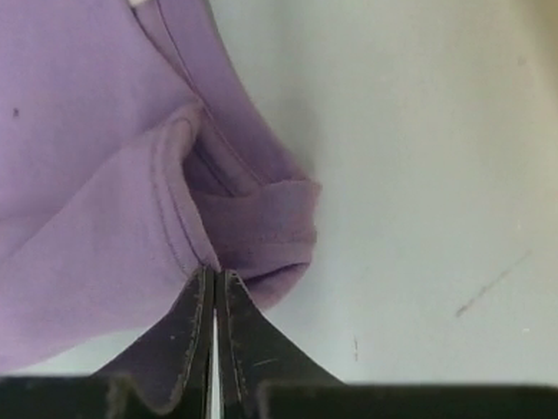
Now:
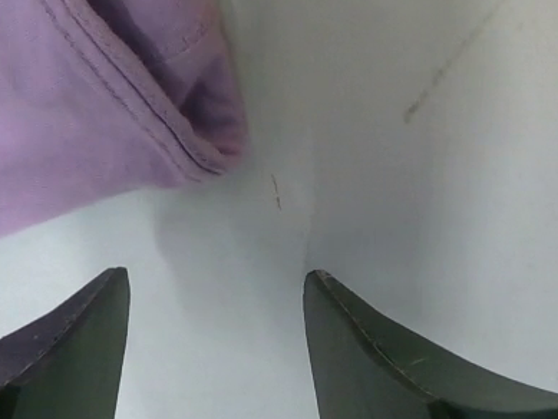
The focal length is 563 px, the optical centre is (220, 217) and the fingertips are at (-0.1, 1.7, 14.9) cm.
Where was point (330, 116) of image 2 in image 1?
[401, 305]
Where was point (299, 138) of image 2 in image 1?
[376, 315]
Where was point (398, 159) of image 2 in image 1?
[448, 340]
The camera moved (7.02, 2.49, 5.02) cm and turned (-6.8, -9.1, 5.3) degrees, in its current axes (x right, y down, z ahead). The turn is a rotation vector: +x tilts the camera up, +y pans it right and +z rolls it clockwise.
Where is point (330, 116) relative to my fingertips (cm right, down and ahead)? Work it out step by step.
Same point in image 1: (401, 305)
Lens distortion: small
Corrected for the turn = (401, 305) rotated by (6.8, 9.1, -5.3) degrees = (508, 219)
Shift in x = 508 - 330 = 178 px
Pixels from centre = 508 - 220 = 288 px
Depth = (focal length * move right - pixels from centre * move ahead) / shift = (563 * 7.02 - 288 * 5.02) / 178 = (3952.26 - 1445.76) / 178 = 2506.5 / 178 = 14.1 cm
Right of the camera = (x - centre x) * depth / focal length = (330 - 220) * 14.1 / 563 = 2.8 cm
Down from the camera = (y - centre y) * depth / focal length = (116 - 217) * 14.1 / 563 = -2.5 cm
Offset = (right, down, depth) - fingertips = (2.8, -2.5, 14.1) - (-0.1, 1.7, 14.9) = (2.9, -4.2, -0.8) cm
Is that point where the fingertips would close? no
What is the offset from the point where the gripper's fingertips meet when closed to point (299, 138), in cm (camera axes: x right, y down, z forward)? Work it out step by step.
Same point in image 1: (376, 315)
Lens distortion: small
Corrected for the turn = (376, 315) rotated by (6.8, 9.1, -5.3) degrees = (481, 231)
Shift in x = 481 - 299 = 182 px
Pixels from centre = 481 - 220 = 261 px
Depth = (focal length * move right - pixels from centre * move ahead) / shift = (563 * 7.02 - 261 * 5.02) / 182 = (3952.26 - 1310.22) / 182 = 2642.04 / 182 = 14.5 cm
Right of the camera = (x - centre x) * depth / focal length = (299 - 220) * 14.5 / 563 = 2.0 cm
Down from the camera = (y - centre y) * depth / focal length = (138 - 217) * 14.5 / 563 = -2.0 cm
Offset = (right, down, depth) - fingertips = (2.0, -2.0, 14.5) - (-0.1, 1.7, 14.9) = (2.1, -3.7, -0.4) cm
Is that point where the fingertips would close? no
